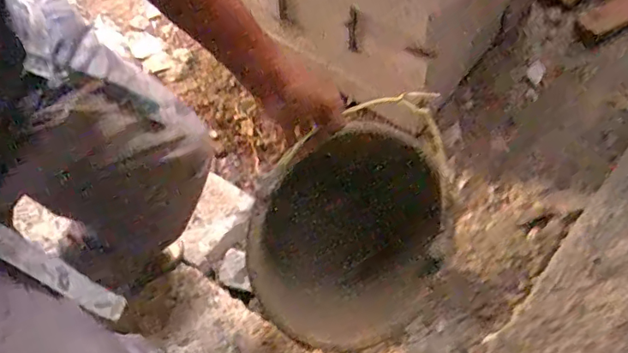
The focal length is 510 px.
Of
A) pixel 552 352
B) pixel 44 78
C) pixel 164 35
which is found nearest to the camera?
pixel 44 78

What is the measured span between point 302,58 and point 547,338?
0.72 m

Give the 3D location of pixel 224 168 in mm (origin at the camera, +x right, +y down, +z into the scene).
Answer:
(-204, -19, 1171)

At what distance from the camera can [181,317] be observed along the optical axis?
3.132 feet

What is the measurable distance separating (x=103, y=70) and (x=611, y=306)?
0.90 m

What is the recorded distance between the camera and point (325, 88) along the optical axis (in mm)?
1128

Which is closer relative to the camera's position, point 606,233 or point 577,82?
point 606,233

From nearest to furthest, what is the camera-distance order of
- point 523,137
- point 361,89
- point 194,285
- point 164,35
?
point 194,285 → point 361,89 → point 523,137 → point 164,35

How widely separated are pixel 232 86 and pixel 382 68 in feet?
1.45

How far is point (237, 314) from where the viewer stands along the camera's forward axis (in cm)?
96.8

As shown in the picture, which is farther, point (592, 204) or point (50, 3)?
point (592, 204)

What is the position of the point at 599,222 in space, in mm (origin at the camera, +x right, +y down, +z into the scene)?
(555, 89, 1020)

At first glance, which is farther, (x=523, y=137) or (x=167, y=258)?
(x=523, y=137)

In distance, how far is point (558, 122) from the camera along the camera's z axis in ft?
3.97

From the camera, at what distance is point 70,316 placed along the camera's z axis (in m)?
0.47

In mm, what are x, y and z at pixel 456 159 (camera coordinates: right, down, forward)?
(329, -39, 1201)

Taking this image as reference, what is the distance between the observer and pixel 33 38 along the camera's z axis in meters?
0.53

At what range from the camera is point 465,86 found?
3.953 feet

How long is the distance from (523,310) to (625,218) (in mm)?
266

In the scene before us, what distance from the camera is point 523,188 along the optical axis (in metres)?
1.13

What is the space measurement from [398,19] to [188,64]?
64.3cm

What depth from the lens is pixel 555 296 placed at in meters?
0.95

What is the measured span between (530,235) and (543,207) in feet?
0.26
